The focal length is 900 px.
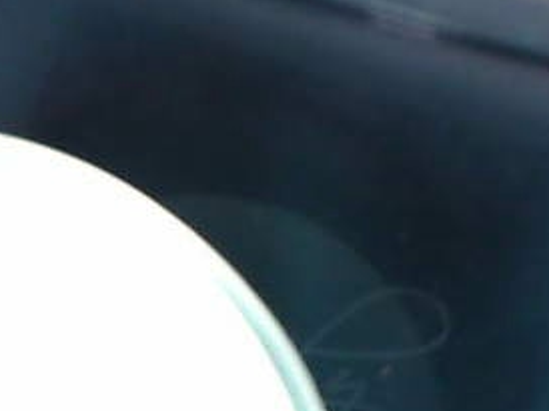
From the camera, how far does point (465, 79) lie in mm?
162

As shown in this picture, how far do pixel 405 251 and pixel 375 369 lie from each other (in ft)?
0.07

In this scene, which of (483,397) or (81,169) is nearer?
(81,169)

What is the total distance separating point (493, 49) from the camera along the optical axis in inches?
6.32

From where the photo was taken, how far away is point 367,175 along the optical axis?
16.4 centimetres

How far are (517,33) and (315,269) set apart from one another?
0.179 feet

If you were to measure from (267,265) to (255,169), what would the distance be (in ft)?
0.06

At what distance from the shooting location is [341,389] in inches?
6.37

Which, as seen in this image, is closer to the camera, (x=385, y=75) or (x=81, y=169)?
(x=81, y=169)

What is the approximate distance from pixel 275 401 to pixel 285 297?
0.06m

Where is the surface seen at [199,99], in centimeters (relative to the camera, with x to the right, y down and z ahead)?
(-1.4, -1.9, 17.3)

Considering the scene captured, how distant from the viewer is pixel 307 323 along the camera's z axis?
16.4 cm

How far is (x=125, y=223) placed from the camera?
0.398ft

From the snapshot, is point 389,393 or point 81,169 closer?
point 81,169

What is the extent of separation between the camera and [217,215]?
17.0 cm

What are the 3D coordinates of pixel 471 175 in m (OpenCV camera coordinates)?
(0.035, -0.005, 0.160)

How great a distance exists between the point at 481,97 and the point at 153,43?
0.203ft

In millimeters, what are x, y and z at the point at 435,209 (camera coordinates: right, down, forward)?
(29, 1, 161)

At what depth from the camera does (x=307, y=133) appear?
168mm

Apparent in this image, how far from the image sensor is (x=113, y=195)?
11.8 centimetres

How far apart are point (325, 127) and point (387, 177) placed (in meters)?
0.01
